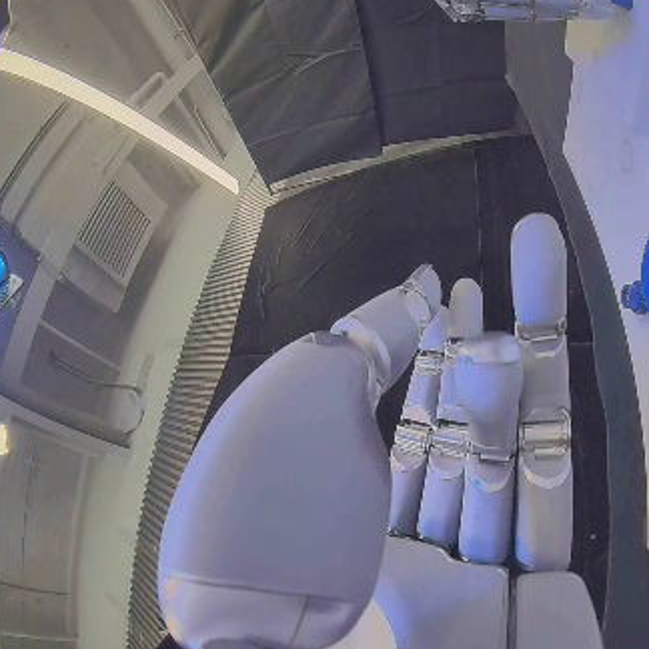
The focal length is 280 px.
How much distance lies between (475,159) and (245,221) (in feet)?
4.43

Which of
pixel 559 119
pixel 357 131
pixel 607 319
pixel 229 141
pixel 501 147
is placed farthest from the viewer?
pixel 229 141

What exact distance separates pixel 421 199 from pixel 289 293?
24.51 inches

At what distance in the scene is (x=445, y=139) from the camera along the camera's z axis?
1.12 meters

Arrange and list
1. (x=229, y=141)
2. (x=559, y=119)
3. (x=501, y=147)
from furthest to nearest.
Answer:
(x=229, y=141) → (x=501, y=147) → (x=559, y=119)

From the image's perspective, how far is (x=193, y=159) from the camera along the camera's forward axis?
1.54 meters

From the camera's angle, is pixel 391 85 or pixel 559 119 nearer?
pixel 559 119

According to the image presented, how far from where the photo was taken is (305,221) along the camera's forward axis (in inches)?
52.99

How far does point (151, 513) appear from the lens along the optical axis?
113.6 cm

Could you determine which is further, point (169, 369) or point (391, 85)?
point (169, 369)

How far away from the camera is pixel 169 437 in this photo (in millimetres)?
1271

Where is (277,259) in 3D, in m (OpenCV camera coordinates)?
(-0.230, -0.255, 1.331)

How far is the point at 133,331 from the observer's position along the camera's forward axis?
1.82 m

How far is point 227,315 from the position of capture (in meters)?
1.39

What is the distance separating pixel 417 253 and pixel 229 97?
1050 mm

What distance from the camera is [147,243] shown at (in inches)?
81.66

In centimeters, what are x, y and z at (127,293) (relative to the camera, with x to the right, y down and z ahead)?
(-164.5, -26.1, 199.5)

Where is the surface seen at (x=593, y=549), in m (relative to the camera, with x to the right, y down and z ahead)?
(0.597, 0.385, 0.319)

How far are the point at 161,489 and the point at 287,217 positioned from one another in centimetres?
130.5

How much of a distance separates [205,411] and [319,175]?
3.763 ft

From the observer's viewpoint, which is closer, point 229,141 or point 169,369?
point 169,369

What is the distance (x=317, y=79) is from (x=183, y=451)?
1454 millimetres

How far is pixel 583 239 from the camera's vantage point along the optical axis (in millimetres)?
217
